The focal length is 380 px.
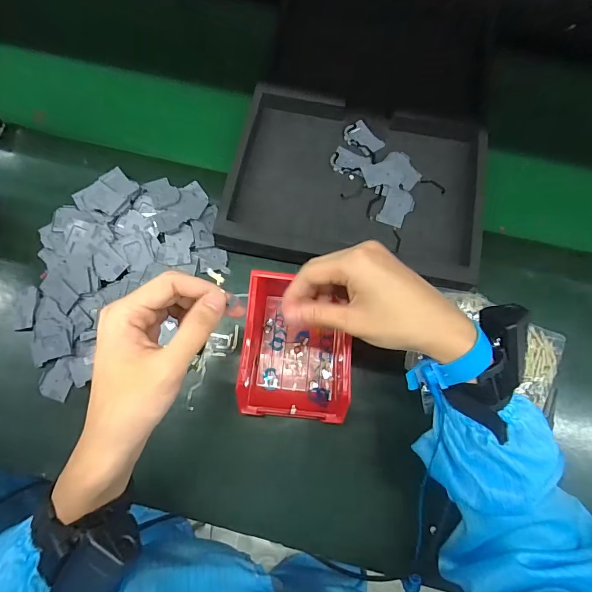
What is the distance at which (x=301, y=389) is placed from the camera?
1.365ft

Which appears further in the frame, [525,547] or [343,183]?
[343,183]

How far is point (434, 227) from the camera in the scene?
1.490ft

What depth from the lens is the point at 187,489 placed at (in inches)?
15.70

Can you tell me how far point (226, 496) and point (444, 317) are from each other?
0.984 feet

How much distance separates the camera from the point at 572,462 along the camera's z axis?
1.296 feet

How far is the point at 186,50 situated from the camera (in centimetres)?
86.5

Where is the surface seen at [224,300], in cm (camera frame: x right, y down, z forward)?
(-4.6, 0.3, 24.8)

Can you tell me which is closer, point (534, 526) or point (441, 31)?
point (534, 526)

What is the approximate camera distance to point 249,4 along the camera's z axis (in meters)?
0.819

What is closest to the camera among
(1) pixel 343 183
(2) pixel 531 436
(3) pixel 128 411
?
(3) pixel 128 411

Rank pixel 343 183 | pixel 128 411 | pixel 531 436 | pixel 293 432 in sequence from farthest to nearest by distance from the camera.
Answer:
pixel 343 183 > pixel 293 432 > pixel 531 436 > pixel 128 411

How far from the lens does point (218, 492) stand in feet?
1.330

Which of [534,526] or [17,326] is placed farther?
[17,326]

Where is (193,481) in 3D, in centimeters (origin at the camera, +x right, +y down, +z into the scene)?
(-10.9, 19.6, 40.3)

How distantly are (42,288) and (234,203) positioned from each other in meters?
0.242

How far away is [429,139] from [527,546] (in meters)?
0.444

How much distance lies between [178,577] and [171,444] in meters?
0.146

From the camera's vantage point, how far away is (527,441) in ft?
0.911

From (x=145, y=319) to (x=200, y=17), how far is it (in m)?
0.861

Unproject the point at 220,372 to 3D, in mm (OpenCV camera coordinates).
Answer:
(-85, 86, 430)

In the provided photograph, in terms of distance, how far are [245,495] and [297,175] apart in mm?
378

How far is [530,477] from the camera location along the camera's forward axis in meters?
0.266
